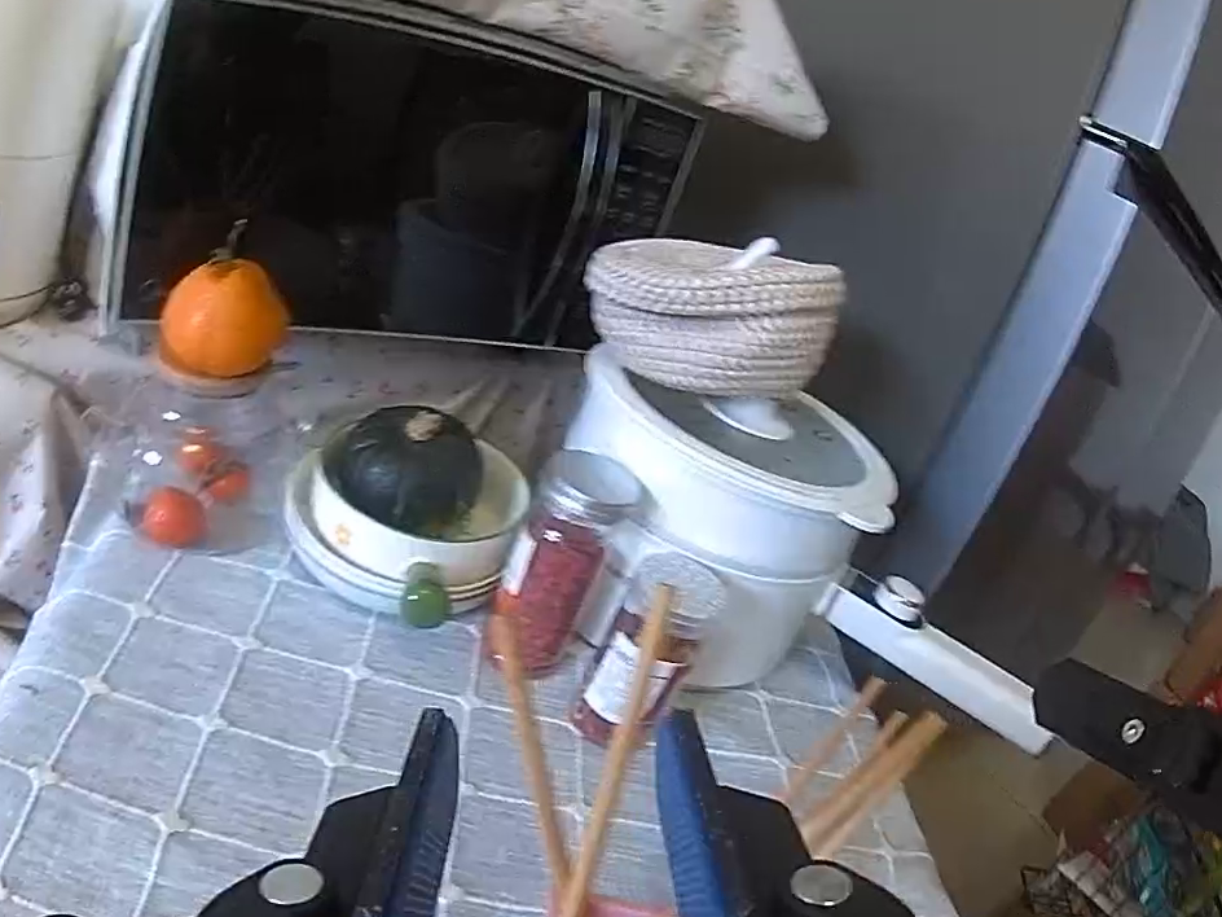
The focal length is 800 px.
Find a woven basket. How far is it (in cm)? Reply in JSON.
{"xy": [713, 314], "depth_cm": 46.8}
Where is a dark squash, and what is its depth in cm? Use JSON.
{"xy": [416, 468], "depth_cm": 51.3}
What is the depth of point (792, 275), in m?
0.457
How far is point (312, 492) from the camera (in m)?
0.525
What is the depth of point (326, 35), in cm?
44.2
